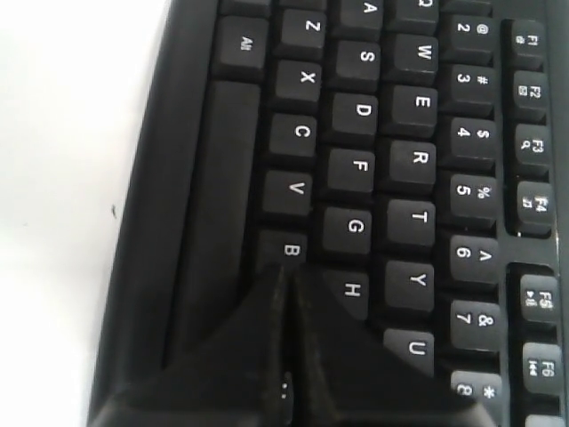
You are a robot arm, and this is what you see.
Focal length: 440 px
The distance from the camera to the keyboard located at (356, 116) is 14.2cm.
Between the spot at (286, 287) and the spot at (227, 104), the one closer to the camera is the spot at (286, 287).
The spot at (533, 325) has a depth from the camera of 12.9cm.
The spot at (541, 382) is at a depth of 12.4cm.
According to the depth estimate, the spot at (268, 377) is 6.3cm from the camera.
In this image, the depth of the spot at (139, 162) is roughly 14.4cm.
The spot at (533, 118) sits 14.7cm from the camera.
